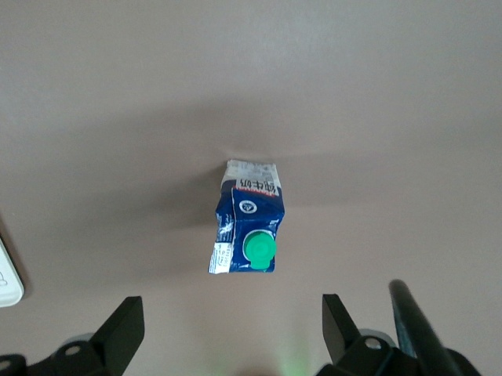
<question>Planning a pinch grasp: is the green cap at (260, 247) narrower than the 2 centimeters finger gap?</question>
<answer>no</answer>
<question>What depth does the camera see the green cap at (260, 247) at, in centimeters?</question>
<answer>about 29.1 centimeters</answer>
